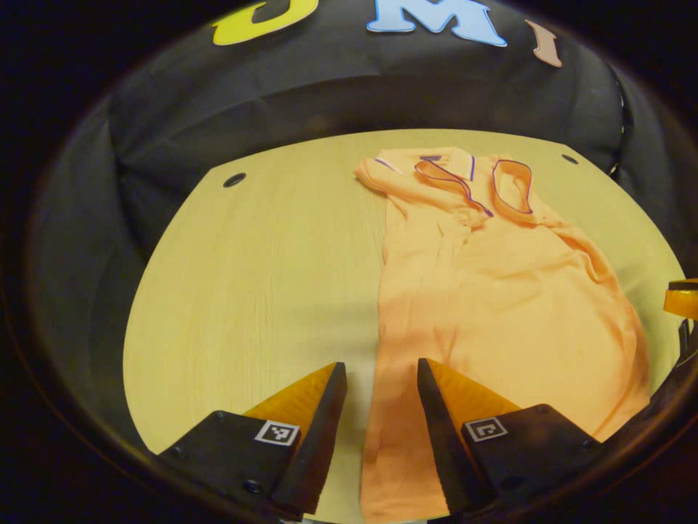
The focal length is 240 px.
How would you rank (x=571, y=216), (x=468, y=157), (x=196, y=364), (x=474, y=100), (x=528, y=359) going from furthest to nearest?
(x=474, y=100) → (x=468, y=157) → (x=571, y=216) → (x=196, y=364) → (x=528, y=359)

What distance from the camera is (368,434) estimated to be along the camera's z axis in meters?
0.116

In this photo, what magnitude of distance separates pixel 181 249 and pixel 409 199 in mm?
371

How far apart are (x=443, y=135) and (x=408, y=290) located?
1.668 ft

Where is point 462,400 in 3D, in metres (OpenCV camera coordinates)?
(0.051, 0.074, 0.081)

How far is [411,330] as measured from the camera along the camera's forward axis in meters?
0.161

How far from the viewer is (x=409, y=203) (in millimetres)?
263

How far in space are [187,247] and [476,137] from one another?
2.244 ft

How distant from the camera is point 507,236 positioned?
21.0cm

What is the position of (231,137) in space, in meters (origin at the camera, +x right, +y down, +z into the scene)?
(-0.331, -0.380, 0.487)

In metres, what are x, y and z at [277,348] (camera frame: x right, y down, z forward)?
(-0.061, 0.080, 0.173)

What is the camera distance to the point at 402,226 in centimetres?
23.6

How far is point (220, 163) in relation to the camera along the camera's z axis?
0.543m

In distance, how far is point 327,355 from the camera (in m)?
0.163

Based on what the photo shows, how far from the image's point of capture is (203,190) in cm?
45.4

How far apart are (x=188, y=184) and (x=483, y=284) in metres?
0.816

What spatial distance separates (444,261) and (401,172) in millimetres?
205

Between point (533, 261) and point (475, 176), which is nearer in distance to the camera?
point (533, 261)

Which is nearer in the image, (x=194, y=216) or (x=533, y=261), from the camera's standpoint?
(x=533, y=261)

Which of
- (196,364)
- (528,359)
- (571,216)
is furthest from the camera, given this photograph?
(571,216)

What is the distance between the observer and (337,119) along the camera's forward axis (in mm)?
483

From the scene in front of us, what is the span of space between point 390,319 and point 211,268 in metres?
0.235
